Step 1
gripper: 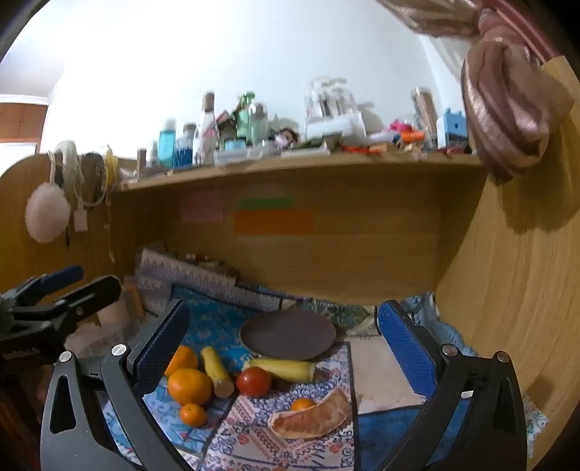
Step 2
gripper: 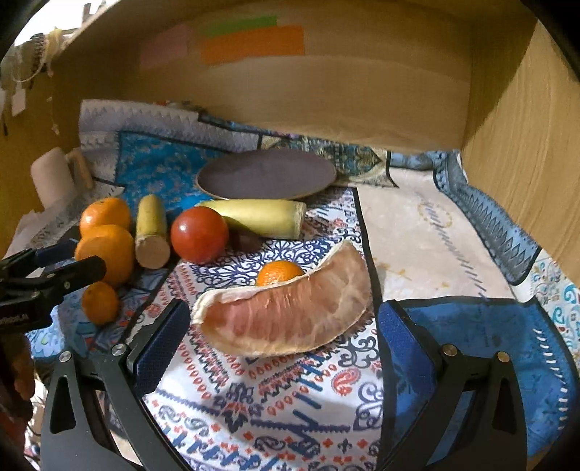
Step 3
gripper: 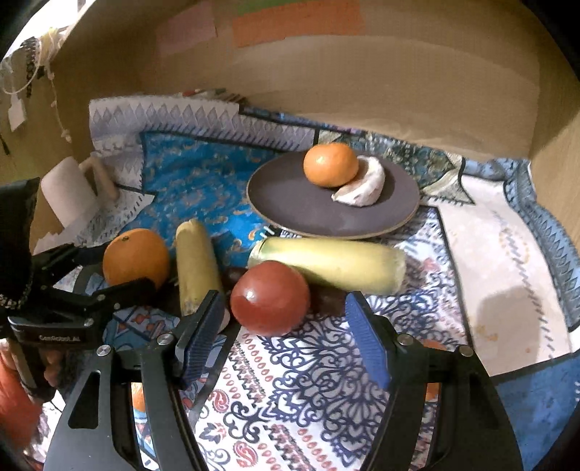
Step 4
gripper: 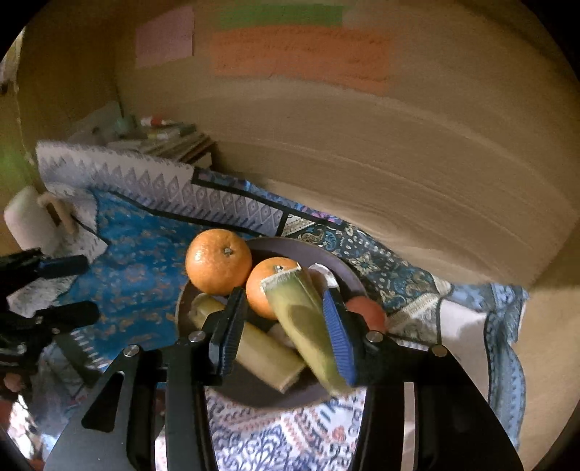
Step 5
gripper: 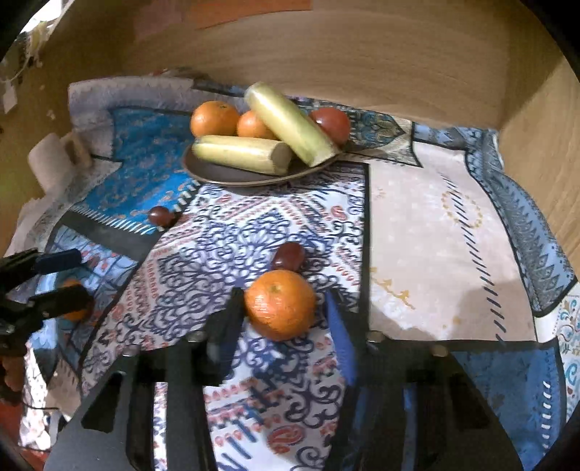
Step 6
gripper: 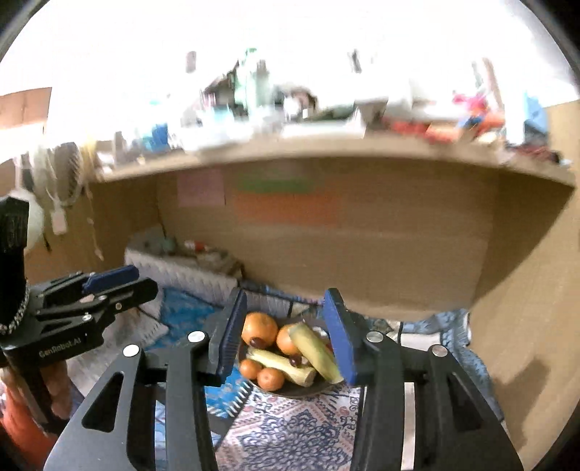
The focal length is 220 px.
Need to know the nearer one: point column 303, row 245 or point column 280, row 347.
Point column 280, row 347.
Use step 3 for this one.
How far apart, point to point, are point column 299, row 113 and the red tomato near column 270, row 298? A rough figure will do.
12 inches.
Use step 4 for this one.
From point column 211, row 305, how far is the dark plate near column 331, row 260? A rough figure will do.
6 inches.
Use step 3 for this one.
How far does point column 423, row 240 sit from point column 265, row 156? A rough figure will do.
9 inches.
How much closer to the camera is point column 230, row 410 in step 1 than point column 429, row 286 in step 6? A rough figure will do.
5 inches.
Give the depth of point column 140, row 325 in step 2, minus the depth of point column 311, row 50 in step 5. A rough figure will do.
-4 inches.
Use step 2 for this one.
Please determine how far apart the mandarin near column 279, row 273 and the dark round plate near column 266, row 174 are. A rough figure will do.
9 inches.
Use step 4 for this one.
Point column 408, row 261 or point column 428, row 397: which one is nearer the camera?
Point column 428, row 397.
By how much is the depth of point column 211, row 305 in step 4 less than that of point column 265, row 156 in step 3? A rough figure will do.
5 inches.
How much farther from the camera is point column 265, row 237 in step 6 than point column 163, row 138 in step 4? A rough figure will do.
8 inches.
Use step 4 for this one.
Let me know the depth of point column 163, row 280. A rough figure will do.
9 inches.
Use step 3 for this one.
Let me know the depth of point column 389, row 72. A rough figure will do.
9 inches.
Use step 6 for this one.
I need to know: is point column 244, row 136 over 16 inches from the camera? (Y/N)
N.
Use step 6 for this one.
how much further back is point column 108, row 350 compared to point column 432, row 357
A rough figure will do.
10 inches.
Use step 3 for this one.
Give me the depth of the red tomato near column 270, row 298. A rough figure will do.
5 inches.
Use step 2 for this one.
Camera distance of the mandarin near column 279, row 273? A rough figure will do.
5 inches.
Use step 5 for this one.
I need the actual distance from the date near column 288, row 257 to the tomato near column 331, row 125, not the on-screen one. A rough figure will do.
6 inches.
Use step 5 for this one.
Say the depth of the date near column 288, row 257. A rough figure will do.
5 inches.
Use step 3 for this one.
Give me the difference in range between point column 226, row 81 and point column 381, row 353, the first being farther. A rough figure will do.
10 inches.
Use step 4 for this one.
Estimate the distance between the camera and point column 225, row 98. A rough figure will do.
9 inches.
